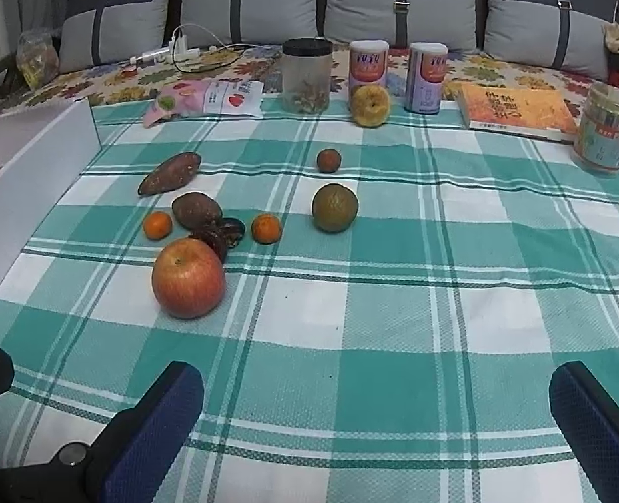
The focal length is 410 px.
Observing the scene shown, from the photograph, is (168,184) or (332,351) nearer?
(332,351)

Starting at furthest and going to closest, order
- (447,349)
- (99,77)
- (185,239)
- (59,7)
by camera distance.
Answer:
(59,7), (99,77), (185,239), (447,349)

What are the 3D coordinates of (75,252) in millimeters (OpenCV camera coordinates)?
(-282, 2, 436)

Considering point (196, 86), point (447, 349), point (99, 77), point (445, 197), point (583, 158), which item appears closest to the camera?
point (447, 349)

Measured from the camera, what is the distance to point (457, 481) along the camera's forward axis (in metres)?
0.23

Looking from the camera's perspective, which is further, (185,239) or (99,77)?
(99,77)

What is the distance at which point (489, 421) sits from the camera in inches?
10.28

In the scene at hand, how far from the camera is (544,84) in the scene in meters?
1.08

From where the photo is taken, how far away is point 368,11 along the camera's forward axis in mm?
1246

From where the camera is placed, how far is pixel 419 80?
625mm

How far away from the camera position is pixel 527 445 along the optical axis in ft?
0.79

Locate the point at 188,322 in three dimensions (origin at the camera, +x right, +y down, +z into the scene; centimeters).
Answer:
(-10.9, 6.3, 35.4)

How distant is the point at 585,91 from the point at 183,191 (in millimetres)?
1273

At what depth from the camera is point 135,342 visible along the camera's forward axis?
1.108ft

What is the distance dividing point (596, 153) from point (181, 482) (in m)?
0.65

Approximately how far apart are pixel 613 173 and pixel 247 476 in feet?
2.08

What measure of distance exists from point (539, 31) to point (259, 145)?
1211 millimetres

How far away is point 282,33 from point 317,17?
0.485 feet

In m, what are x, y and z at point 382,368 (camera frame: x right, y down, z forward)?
(0.055, 0.091, 0.307)

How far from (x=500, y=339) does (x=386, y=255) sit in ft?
0.46

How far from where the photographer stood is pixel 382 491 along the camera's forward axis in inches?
9.18

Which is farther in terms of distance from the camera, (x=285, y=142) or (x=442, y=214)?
(x=285, y=142)

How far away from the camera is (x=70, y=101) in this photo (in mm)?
558
